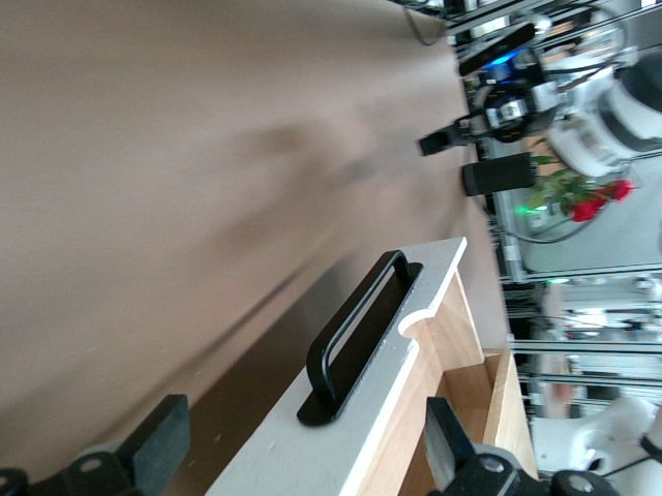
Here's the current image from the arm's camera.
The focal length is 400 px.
From the fingertips, how far forward (along the gripper axis) is the handle at (329, 395)? (in cm)
5.5 centimetres.

Left/right offset of the handle at (329, 395) with respect to the end effector? (in cm)
0.8 centimetres right.

